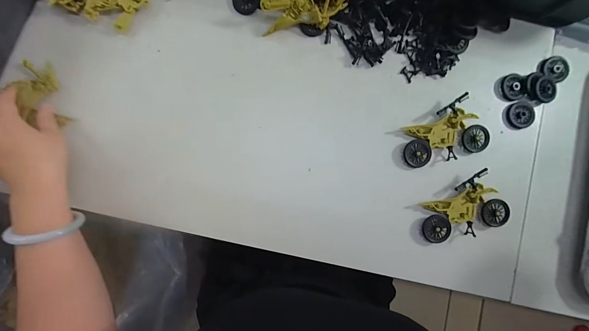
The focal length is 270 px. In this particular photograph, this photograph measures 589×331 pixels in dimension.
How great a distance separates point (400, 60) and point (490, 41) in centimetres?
13.0

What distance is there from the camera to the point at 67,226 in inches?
12.06

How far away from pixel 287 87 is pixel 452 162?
0.830ft

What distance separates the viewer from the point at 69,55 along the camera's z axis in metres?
0.354

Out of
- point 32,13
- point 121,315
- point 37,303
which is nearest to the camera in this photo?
point 37,303

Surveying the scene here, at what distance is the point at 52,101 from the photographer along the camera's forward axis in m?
0.348

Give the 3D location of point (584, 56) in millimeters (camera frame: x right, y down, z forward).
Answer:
(422, -159, 396)

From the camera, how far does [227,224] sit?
1.302ft

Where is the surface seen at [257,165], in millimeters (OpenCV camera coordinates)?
(-55, 0, 405)

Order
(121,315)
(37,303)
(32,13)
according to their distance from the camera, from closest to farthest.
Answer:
(37,303)
(32,13)
(121,315)

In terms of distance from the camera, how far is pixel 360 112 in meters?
0.381

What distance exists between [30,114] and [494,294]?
0.656 metres

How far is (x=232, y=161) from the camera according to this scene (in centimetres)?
40.4

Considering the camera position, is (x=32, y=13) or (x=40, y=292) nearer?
(x=40, y=292)

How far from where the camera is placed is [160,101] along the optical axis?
1.230 ft

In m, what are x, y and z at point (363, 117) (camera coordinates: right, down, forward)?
(0.097, -0.068, 0.382)

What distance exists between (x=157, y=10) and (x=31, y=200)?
0.275 m

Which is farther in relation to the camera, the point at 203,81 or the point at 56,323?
the point at 203,81

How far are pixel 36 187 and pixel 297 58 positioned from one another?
1.122 feet

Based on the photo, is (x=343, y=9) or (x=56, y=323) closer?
(x=56, y=323)

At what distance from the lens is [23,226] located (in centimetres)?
28.7

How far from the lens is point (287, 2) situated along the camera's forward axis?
341 mm

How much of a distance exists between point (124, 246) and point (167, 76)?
29.0 centimetres
